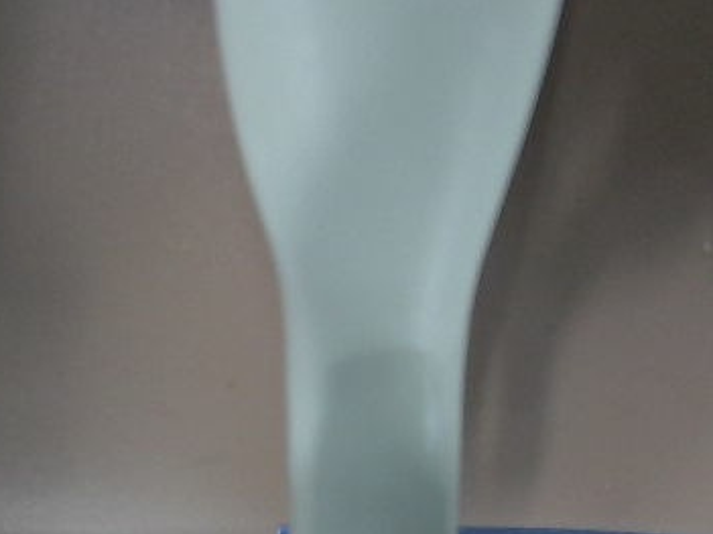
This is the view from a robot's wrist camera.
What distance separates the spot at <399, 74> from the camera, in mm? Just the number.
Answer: 125
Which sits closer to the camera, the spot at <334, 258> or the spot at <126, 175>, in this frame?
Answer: spot at <334, 258>
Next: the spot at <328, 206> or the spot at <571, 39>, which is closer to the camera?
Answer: spot at <328, 206>
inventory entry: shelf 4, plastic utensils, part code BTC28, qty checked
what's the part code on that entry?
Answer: BTC28
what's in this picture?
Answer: a blurry close-up of a smooth, pale grey-green object that's wide at the top and narrows toward the bottom, over a brownish surface.
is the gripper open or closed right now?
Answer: can't tell, since no gripper fingers can be clearly made out in this photo.
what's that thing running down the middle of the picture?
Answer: a smooth pale piece, maybe a utensil or scoop
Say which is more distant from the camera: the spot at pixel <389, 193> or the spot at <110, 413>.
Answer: spot at <110, 413>
